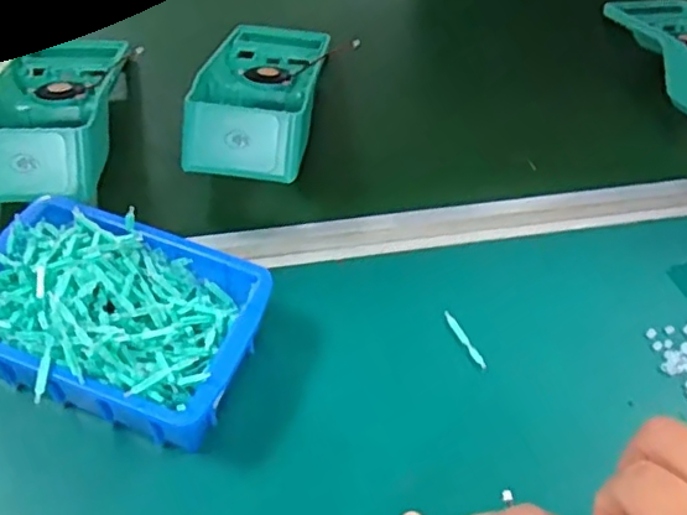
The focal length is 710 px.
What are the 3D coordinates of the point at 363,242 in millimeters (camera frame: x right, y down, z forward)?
(13, -10, 455)

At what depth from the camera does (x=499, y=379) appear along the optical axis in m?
0.400

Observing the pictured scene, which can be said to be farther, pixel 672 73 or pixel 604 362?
pixel 672 73

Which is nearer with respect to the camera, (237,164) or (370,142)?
(237,164)

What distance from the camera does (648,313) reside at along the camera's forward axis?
1.418ft

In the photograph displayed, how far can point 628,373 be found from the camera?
1.338 feet

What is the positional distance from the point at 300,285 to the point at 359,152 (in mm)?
135

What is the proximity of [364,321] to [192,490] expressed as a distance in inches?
5.26

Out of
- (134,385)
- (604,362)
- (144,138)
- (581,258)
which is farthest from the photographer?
(144,138)

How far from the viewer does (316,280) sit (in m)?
0.434

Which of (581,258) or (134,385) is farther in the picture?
(581,258)

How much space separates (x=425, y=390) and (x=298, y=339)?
3.04 inches

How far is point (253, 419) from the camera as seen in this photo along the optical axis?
37.9 centimetres

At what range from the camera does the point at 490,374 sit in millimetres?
402

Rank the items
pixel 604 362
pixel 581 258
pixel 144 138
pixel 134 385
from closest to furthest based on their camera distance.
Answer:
pixel 134 385
pixel 604 362
pixel 581 258
pixel 144 138

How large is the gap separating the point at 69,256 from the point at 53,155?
109 millimetres

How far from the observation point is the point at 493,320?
1.383 feet

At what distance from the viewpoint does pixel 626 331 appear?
1.393 feet

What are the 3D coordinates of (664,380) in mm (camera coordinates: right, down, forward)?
(184, 71, 405)

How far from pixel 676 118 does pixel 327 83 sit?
27.4 centimetres

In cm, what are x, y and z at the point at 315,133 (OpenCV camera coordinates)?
(-2.1, -9.3, 52.8)

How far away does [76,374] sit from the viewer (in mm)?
328

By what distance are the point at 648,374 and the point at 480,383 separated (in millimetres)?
99
